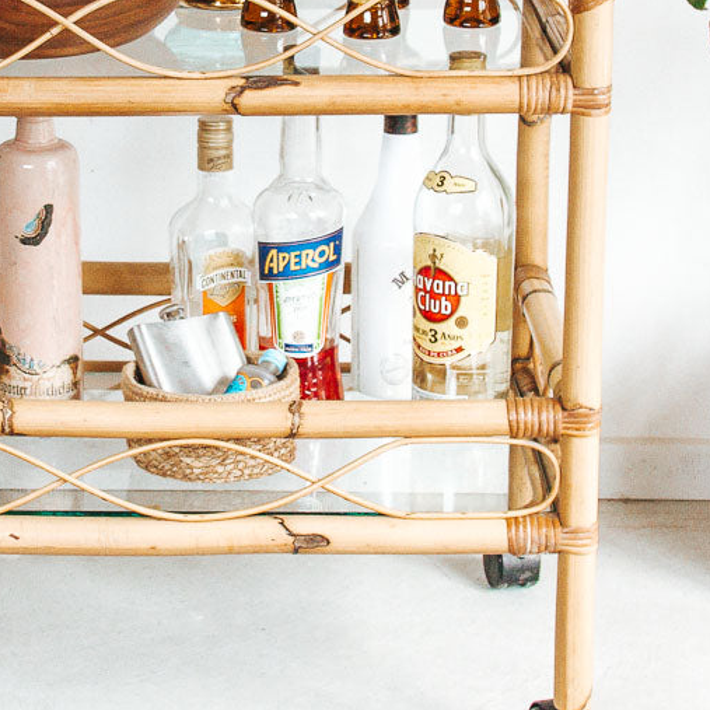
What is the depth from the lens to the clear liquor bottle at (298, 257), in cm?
156.2
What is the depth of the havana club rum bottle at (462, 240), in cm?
156.9
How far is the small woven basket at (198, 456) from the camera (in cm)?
146.9
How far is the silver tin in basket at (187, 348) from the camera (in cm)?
149.2
